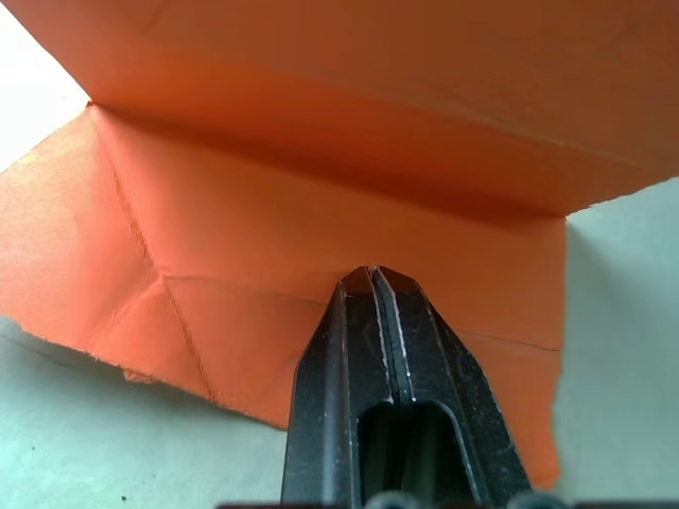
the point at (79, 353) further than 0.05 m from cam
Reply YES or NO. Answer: YES.
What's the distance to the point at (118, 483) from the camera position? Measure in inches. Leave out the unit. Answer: 3.1
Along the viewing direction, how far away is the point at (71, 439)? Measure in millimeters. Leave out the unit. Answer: 80
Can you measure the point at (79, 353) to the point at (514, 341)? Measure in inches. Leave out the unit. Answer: 3.8
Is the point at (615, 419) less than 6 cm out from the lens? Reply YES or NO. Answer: NO.
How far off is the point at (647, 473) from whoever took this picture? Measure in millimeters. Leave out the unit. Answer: 92
